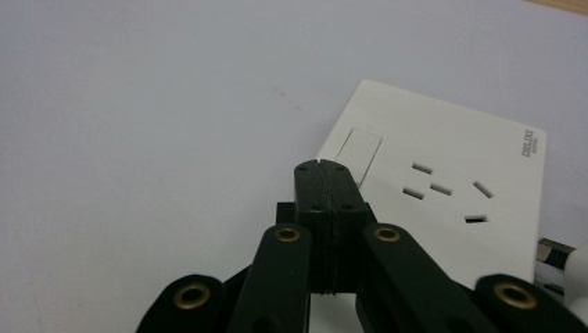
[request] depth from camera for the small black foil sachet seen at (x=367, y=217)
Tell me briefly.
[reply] I can't spot any small black foil sachet.
[request] Where in the image can you see a white plug?
[reply] (x=572, y=261)
